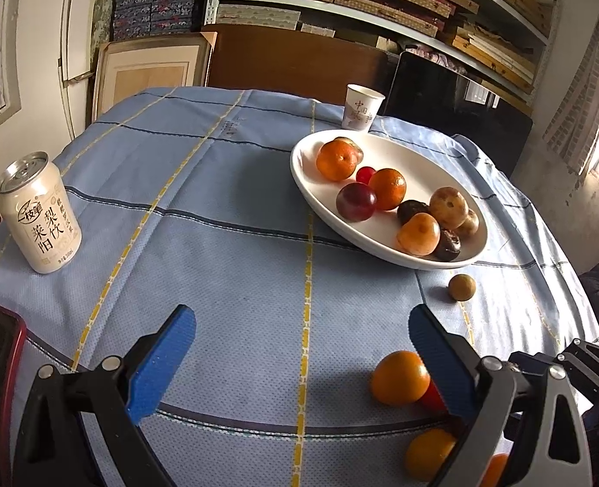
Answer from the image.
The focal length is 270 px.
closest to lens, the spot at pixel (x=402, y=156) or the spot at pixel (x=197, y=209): The spot at pixel (x=197, y=209)
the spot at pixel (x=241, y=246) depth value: 8.9in
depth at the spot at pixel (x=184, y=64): 37.3in
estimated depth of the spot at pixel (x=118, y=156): 11.0in
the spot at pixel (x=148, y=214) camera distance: 9.0in
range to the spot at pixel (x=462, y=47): 34.5in
